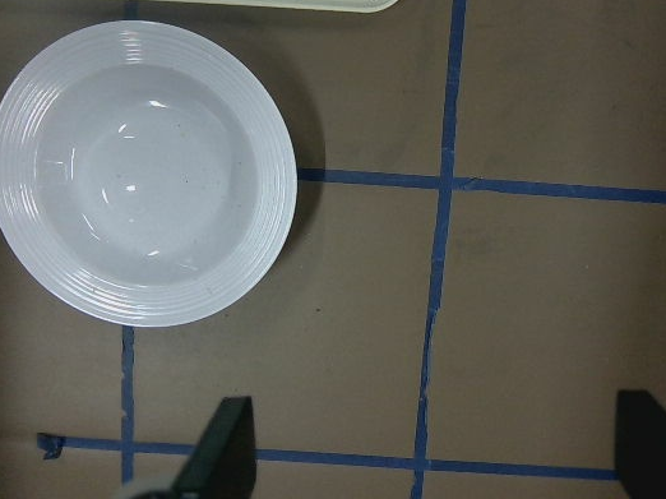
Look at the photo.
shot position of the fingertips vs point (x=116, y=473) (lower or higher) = Higher
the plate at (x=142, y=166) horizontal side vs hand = Left
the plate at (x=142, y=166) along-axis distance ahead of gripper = 0.300m
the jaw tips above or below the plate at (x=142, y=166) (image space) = Below
